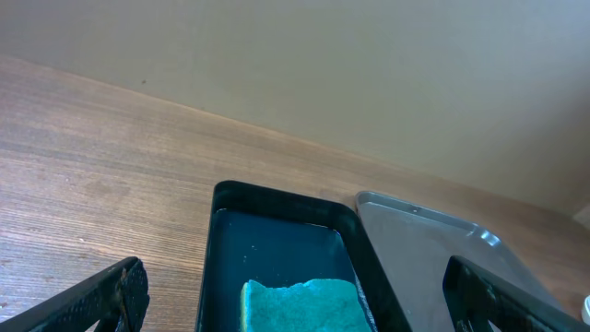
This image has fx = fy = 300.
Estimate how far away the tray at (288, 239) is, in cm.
33.0
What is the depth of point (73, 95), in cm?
46.5
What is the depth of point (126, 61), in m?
0.520
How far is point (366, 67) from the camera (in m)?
0.574
